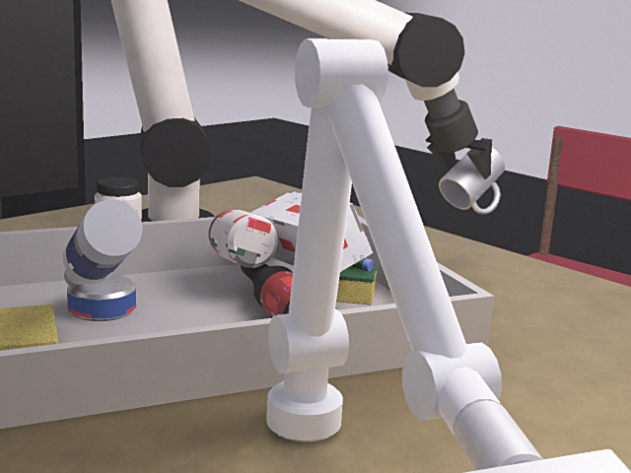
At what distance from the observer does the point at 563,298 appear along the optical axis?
1.290 m

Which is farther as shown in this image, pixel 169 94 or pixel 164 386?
pixel 169 94

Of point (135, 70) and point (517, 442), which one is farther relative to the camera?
point (135, 70)

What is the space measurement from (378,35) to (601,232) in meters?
3.632

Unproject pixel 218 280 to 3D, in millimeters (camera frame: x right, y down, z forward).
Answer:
(-137, 62, 1278)

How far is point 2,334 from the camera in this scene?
980mm

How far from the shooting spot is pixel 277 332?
86.3cm

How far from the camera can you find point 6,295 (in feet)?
3.882

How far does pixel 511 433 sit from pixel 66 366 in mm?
448

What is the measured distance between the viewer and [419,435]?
0.893 meters

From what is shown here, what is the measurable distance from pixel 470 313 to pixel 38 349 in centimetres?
48.7

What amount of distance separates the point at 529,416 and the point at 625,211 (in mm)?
4491

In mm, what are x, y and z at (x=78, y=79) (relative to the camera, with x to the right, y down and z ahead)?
(-665, -441, 2533)

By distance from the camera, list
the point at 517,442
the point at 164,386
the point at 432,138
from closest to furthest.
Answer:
the point at 517,442 < the point at 164,386 < the point at 432,138

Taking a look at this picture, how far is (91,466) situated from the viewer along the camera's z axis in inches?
31.85

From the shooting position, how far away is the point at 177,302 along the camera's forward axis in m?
1.190

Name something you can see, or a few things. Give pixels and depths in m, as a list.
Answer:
- jar (243, 237): 1.164 m
- can (103, 300): 1.104 m

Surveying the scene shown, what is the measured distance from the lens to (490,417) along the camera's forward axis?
2.126 ft
